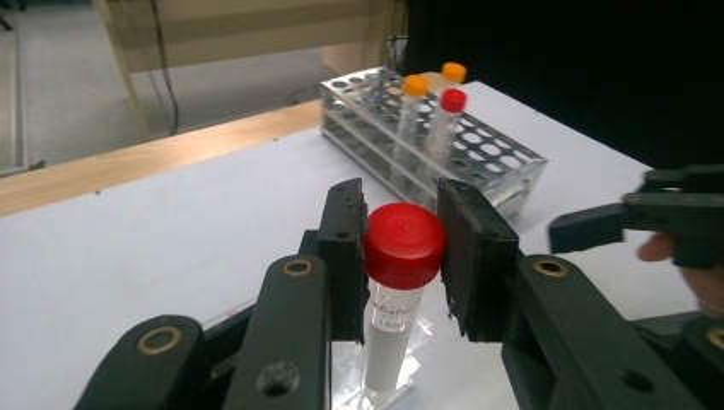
depth from camera for the surface at <574, 98>
1. 107.5 cm 2. 63.6 cm
1. 107.5 cm
Is the surface at <659, 48> in front of the surface at <620, 183>, as seen from the camera?
1. No 2. Yes
1. No
What distance is the surface at <287, 216> from the camera at?
1. 36.8 cm 2. 18.8 cm
1. 36.8 cm
Give me the range from the camera to the surface at <458, 58>.
1. 140.2 cm 2. 85.9 cm 3. 52.7 cm 4. 228.6 cm
1. 140.2 cm
Is it the case that the surface at <350, 255> lies farther from the camera than the surface at <81, 229>?
1. Yes 2. No
2. No
Measure the straight-line distance from the surface at <659, 48> to the surface at <350, 255>.
1. 33.2 cm 2. 113.5 cm 3. 61.4 cm
2. 113.5 cm
